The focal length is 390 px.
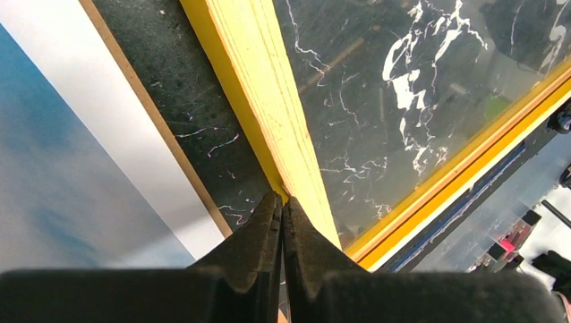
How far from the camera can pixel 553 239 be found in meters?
2.01

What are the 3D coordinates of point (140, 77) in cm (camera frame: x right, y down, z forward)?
(-3.8, -2.2, 10.1)

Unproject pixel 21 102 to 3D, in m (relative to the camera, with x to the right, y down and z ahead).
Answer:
(-0.059, -0.013, 0.085)

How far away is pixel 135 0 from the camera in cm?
8.8

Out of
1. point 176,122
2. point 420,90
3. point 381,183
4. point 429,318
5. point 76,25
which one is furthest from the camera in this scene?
point 381,183

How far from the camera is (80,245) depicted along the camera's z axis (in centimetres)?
12.0

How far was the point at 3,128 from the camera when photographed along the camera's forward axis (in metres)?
0.09

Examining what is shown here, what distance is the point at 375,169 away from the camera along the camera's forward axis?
21.8 centimetres

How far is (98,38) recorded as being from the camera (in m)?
0.09

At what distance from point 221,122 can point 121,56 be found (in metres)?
0.04

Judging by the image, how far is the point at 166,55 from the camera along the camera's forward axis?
0.334ft

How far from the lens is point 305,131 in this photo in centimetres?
14.4

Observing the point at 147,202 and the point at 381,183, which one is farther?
the point at 381,183

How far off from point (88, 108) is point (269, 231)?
0.06 meters

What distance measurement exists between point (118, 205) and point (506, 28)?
216 millimetres

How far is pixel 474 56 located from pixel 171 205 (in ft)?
0.58

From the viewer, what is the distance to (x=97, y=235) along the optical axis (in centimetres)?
12.2

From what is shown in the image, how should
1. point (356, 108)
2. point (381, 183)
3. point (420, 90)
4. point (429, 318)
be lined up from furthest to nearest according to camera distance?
point (381, 183) → point (420, 90) → point (356, 108) → point (429, 318)

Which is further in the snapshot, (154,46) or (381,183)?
(381,183)

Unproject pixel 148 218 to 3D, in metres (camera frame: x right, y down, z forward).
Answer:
(-0.046, 0.019, 0.131)

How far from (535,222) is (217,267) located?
895mm

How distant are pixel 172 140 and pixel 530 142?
0.43 metres
